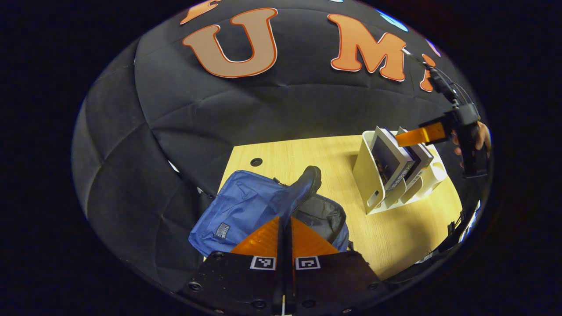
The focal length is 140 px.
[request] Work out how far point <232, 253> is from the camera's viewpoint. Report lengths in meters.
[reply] about 0.067 m
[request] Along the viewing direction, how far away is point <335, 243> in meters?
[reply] about 0.279 m
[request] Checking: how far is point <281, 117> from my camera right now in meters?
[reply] about 0.582 m
